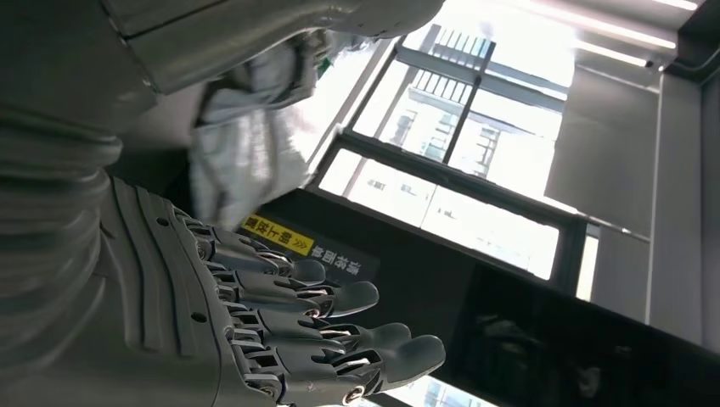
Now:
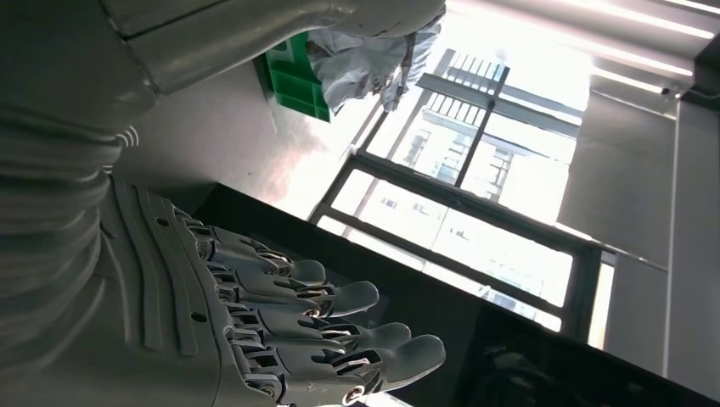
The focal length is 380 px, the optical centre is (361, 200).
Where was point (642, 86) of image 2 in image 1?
[626, 59]
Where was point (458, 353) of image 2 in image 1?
[449, 317]
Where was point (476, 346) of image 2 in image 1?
[467, 313]
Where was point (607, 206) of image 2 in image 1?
[592, 180]
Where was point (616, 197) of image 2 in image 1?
[601, 171]
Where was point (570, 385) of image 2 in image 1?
[561, 347]
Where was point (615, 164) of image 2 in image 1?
[599, 138]
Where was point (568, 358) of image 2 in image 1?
[558, 321]
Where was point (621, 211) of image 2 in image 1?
[606, 185]
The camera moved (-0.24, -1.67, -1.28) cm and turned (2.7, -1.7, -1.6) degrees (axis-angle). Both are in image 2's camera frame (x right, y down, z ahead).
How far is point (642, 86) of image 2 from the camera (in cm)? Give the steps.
Match in image 1: (626, 59)
Lens distortion: small
With the camera's turn undone = (626, 59) rotated by (-2.7, 1.7, 1.6) degrees = (642, 84)
Shift in y = 84 − 86 = -2 px, too small to triangulate
Depth by eye ≈ 372.3 cm
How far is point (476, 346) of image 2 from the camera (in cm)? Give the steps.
Match in image 1: (467, 313)
Lens distortion: small
With the camera's turn undone = (467, 313) rotated by (-2.7, 1.7, 1.6) degrees = (477, 337)
Shift in y = 337 − 346 = -9 px, too small to triangulate
Depth by eye ≈ 46.5 cm
